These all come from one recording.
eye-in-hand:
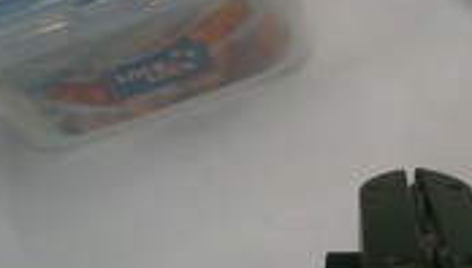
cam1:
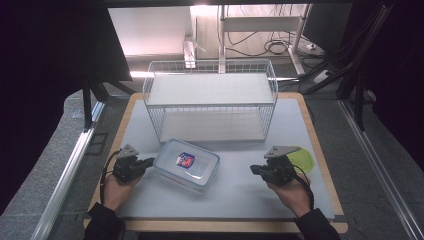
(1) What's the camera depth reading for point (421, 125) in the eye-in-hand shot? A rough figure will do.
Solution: 20 cm
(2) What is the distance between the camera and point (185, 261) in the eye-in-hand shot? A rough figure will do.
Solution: 20 cm
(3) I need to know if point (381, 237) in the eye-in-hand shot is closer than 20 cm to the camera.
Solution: Yep
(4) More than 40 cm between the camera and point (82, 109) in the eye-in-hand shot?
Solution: Nope
